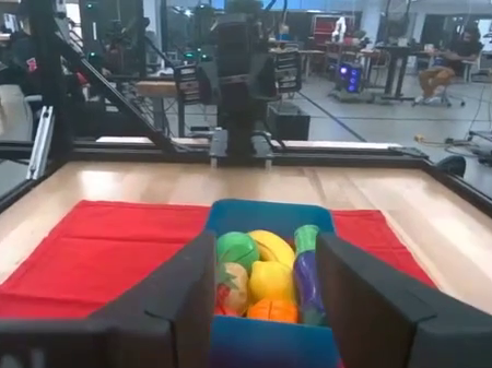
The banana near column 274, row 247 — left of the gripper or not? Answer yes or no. no
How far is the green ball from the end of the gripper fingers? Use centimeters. 24.1
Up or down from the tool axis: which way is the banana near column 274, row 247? down
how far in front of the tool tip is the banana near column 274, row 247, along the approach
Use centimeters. 22.9
